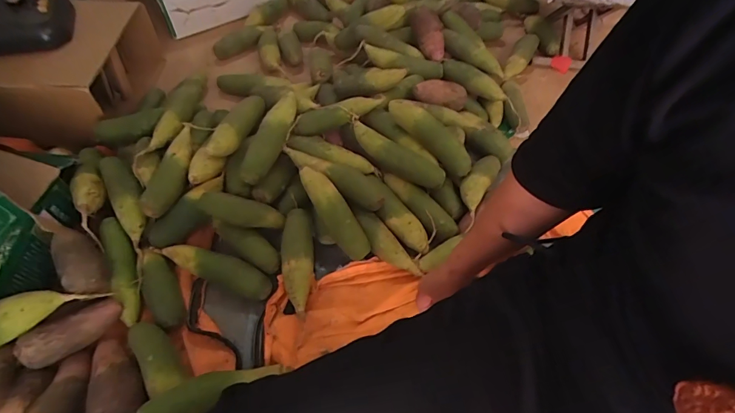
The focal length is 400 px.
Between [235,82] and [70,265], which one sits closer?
[70,265]

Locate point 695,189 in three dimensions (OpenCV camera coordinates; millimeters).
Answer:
(160, -8, 195)

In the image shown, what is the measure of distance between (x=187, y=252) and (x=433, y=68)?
0.735 m

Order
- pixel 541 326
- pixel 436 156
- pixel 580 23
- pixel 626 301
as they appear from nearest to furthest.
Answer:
pixel 626 301 < pixel 541 326 < pixel 436 156 < pixel 580 23

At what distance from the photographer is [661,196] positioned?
0.219m

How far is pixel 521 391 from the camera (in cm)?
33.1

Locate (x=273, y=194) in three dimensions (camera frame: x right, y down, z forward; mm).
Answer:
(-190, -25, 814)

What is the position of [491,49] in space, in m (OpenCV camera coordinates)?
(0.375, -0.476, 1.214)

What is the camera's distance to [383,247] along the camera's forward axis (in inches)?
30.03

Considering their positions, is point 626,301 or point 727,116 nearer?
point 727,116

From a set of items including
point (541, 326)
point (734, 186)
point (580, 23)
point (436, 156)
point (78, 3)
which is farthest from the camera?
point (580, 23)

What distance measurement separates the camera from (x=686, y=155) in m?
0.200

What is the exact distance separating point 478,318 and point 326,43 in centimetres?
108.3

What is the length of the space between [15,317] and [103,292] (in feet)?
0.372

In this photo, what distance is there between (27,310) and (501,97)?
1008mm

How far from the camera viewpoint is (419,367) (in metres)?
0.332

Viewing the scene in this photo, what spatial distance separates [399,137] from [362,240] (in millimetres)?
256

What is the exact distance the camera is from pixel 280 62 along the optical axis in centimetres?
114.7

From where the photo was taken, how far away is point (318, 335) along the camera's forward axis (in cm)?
70.8

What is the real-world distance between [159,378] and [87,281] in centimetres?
20.3

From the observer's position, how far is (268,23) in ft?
4.245

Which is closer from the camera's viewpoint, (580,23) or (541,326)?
(541,326)

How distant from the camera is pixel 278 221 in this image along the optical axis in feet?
2.656
